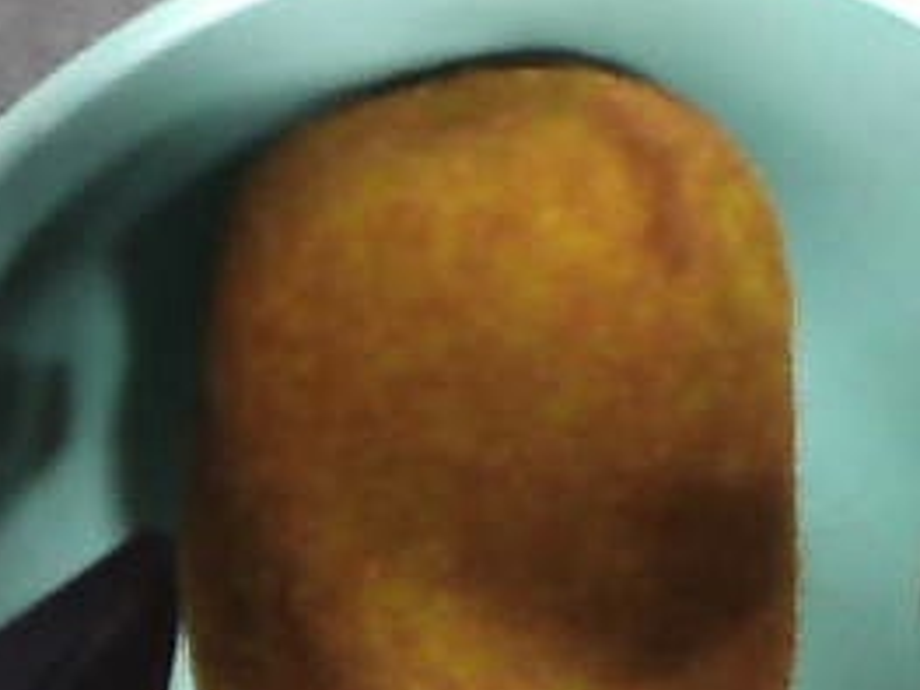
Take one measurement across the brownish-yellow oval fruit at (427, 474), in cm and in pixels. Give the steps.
True size ≈ 4.9 cm
Edge pixels: (194, 481), (792, 465)
Size in the image = sqrt((792 - 194)^2 + (481 - 465)^2) = 598 px
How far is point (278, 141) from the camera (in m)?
0.136
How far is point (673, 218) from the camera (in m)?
0.126
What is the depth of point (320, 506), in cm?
11.9
